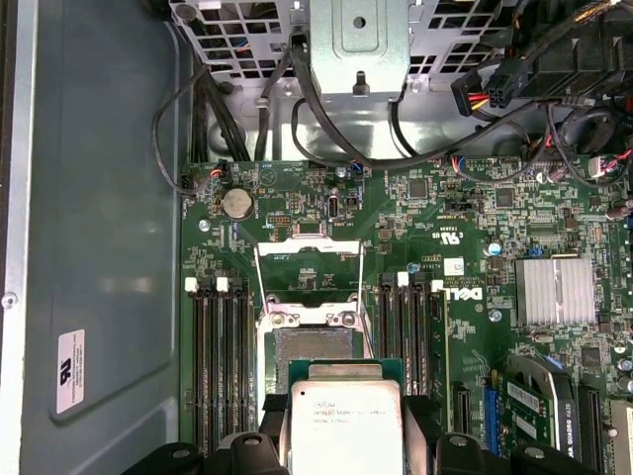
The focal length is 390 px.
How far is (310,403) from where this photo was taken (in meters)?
0.15

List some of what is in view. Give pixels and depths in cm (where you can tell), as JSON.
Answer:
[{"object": "metal drive cage", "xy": [356, 40], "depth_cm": 19.0}, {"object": "finned silver heatsink", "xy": [554, 290], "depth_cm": 24.9}, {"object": "cpu cover", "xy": [309, 245]}]

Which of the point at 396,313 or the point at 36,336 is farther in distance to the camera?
the point at 396,313

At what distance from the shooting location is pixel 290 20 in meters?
0.22

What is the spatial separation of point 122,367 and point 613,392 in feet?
0.98

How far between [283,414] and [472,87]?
0.21m

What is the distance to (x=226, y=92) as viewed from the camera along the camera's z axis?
0.29 metres

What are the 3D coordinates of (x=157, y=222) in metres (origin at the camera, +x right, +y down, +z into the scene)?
(-0.098, -0.013, 0.240)

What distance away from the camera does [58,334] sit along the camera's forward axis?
150 mm

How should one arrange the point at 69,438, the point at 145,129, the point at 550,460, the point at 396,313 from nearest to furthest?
the point at 550,460 < the point at 69,438 < the point at 145,129 < the point at 396,313

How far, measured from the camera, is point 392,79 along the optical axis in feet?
0.62

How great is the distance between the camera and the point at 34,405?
0.448 feet

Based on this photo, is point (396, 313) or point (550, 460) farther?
point (396, 313)

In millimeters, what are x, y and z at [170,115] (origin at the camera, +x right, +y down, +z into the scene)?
(-97, -84, 258)

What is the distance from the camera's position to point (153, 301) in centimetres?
23.4

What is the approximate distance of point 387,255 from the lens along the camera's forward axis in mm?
264

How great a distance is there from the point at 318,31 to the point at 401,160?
101 millimetres

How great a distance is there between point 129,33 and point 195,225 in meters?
0.12
